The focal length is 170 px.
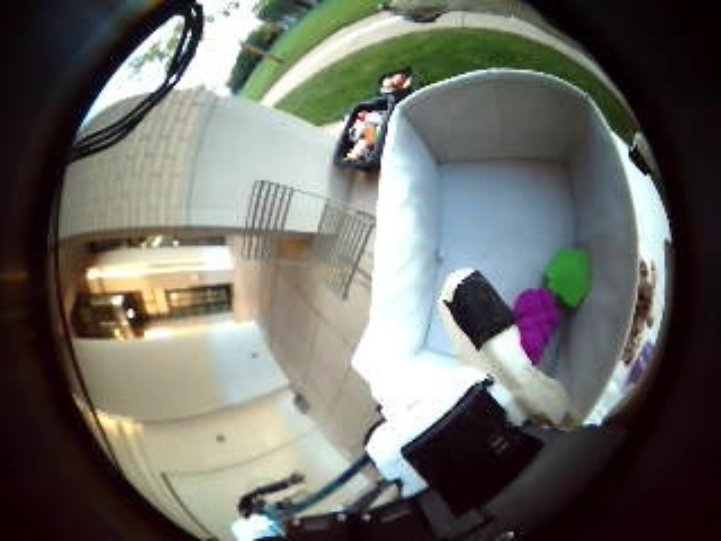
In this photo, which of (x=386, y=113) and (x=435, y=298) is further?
(x=386, y=113)

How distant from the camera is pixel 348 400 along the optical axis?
1.618 metres

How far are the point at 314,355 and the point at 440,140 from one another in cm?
231.7

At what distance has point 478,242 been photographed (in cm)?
21.8

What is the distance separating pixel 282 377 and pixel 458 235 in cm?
363.1

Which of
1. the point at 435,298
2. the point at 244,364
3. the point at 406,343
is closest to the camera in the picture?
the point at 406,343

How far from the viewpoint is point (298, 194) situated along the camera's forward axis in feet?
3.647

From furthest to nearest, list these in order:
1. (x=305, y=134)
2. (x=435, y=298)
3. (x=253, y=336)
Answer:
1. (x=253, y=336)
2. (x=305, y=134)
3. (x=435, y=298)

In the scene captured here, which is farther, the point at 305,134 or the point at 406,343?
the point at 305,134

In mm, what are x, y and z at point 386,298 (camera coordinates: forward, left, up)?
(172, -28, -33)

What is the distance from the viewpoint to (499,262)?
19.9cm

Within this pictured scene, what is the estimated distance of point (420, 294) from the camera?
0.221 m

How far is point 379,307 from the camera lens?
0.547 ft

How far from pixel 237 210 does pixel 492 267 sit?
3.919 ft

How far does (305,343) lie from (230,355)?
2.083 metres

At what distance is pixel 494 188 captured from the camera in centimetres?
19.4

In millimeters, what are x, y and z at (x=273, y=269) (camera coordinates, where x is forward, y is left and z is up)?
(2714, 1433, -55)

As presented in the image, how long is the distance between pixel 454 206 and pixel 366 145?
103.3 centimetres

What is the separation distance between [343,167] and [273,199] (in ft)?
2.143

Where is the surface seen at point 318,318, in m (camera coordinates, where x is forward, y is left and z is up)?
(1.857, 0.448, -0.596)

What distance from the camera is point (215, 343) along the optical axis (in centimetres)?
274.9

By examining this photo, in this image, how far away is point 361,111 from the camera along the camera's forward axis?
101.1 centimetres

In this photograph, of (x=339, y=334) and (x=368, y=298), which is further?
(x=339, y=334)
